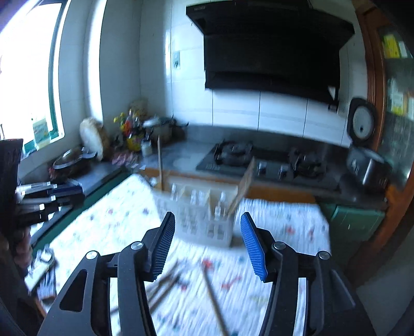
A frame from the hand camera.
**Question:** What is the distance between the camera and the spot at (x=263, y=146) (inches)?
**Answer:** Maybe 41.0 in.

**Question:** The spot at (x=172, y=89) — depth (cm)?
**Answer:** About 108.3 cm.

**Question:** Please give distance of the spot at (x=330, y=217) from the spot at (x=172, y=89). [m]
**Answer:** ~1.316 m

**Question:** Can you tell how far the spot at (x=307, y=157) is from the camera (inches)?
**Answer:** The depth is 30.3 in.

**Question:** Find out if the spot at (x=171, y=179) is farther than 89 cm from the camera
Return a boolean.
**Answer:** False

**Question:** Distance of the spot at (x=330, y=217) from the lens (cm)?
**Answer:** Roughly 56.5 cm from the viewpoint.

